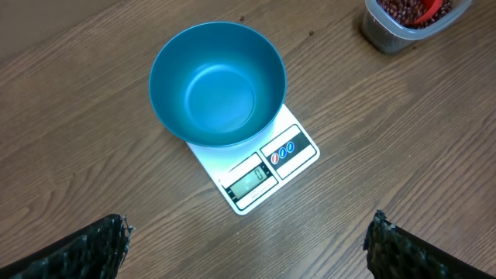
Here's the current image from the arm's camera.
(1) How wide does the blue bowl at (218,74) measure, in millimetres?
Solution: 166 mm
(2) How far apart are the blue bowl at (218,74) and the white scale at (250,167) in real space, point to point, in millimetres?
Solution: 145 mm
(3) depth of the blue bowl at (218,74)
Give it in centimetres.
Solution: 37.4 cm
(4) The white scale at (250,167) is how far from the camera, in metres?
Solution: 0.360 m
